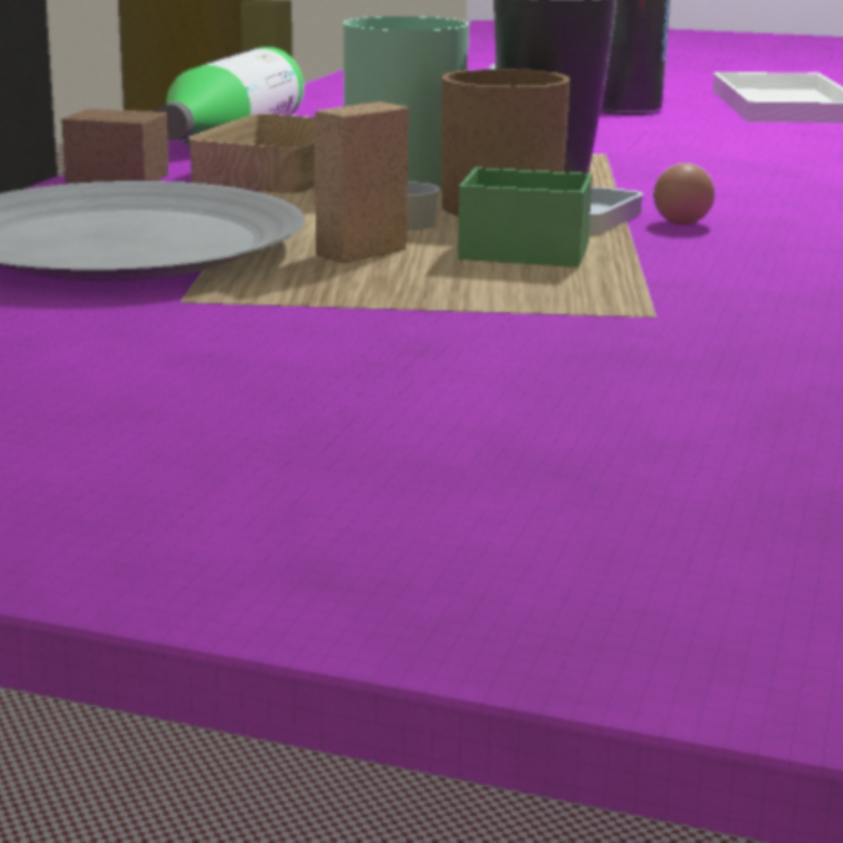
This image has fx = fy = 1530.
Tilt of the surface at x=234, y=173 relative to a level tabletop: 90 deg
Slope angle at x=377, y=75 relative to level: 90 deg
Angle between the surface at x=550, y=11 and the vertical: 3 deg
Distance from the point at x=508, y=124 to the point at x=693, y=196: 13.6 centimetres
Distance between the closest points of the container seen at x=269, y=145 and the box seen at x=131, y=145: 2.6 centimetres
